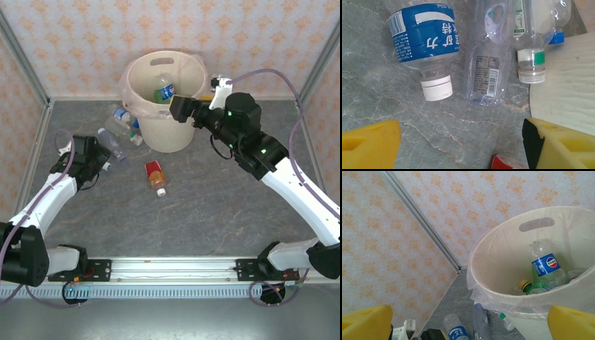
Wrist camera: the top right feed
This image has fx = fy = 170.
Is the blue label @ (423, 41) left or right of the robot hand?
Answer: left
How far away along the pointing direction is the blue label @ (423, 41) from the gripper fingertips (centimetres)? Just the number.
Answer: 7.0
